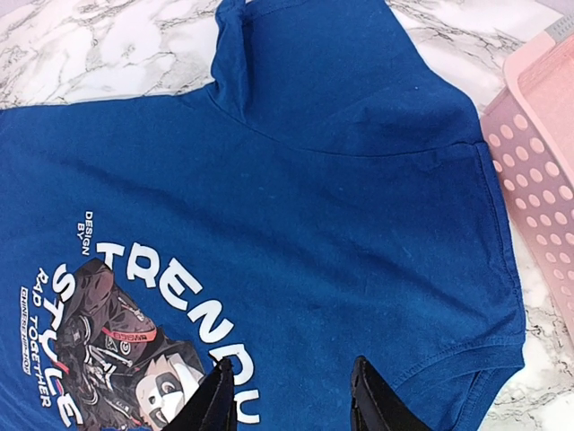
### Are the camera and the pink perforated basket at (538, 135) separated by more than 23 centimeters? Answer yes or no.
no

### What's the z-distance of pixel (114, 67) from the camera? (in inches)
Around 9.2 inches.

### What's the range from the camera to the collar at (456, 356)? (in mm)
Maybe 165 millimeters.

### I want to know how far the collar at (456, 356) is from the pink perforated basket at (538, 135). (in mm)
approx 143 millimeters

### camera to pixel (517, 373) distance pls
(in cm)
16.4 centimeters.

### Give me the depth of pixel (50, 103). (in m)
Maybe 0.241 meters.

